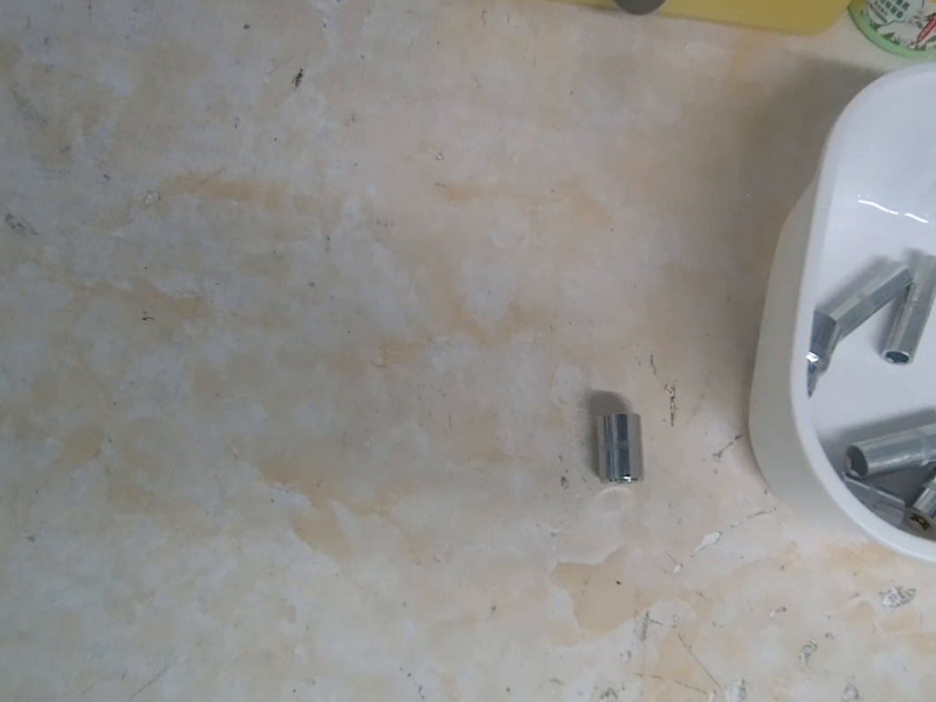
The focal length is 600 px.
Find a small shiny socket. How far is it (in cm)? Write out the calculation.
Position in the image: (931, 268)
Edges: (895, 363), (932, 256)
Span in the image = √((932 − 895)² + (363 − 256)²) = 113 px
Real span ≈ 4.8 cm
Distance = focal length × real span ÷ span in the image = 600 × 4.8 ÷ 113 = 25.5 cm
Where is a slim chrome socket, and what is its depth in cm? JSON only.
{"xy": [907, 449], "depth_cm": 24.2}
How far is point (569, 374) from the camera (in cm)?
25.1
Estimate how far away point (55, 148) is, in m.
0.255
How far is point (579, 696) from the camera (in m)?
0.229
